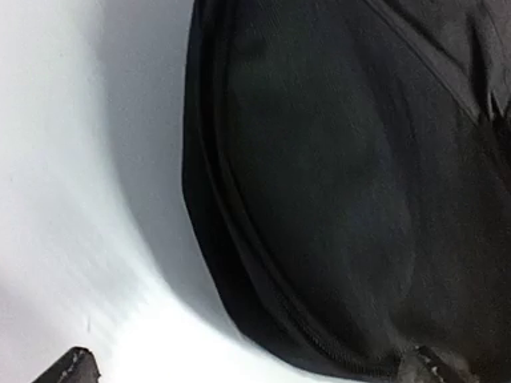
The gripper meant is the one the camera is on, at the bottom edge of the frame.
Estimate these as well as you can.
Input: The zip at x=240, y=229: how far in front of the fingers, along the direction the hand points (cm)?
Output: 5.8 centimeters
